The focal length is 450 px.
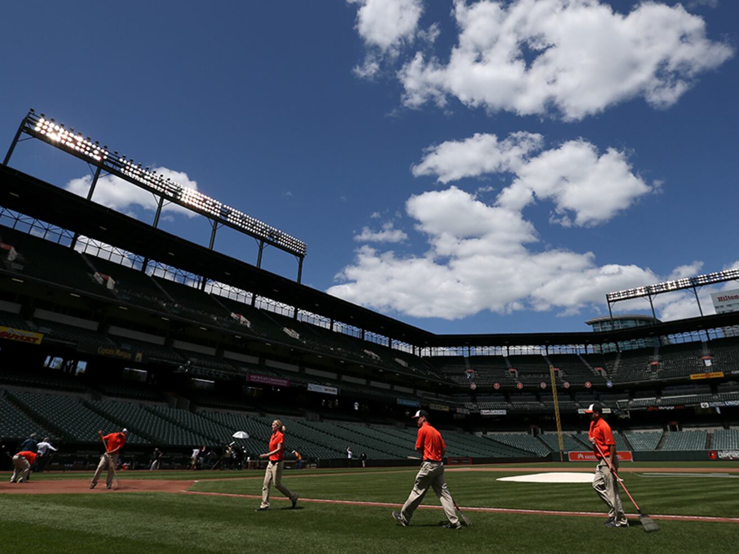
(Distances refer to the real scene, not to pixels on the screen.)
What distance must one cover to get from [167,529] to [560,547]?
5.57 meters

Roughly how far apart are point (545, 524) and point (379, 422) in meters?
51.4

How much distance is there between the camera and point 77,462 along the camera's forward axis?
23.3 m

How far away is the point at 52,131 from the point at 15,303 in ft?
47.7

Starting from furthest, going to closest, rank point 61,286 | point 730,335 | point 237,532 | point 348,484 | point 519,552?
point 730,335, point 61,286, point 348,484, point 237,532, point 519,552

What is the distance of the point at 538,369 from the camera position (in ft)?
237

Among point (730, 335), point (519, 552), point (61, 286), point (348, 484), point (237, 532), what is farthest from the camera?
point (730, 335)

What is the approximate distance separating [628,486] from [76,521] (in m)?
16.8

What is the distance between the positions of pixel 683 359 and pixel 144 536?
77121mm

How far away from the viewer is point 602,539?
607cm

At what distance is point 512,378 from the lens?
7087 cm

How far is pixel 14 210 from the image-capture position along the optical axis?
37120 mm

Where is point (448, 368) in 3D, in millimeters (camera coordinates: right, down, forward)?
(13300, 15412, 74859)

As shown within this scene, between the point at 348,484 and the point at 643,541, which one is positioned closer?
the point at 643,541

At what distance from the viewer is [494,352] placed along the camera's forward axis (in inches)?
3081

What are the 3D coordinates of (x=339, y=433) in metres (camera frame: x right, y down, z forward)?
(-2.89, 15.31, 43.92)

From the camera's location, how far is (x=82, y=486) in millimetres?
13589

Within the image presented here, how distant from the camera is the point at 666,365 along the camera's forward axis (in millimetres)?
65211

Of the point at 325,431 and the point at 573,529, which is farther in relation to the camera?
the point at 325,431

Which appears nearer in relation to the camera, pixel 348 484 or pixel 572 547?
pixel 572 547

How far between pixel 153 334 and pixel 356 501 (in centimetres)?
3432

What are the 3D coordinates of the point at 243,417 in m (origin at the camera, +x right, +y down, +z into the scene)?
(-10.96, 12.26, 39.40)

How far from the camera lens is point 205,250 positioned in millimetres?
43601
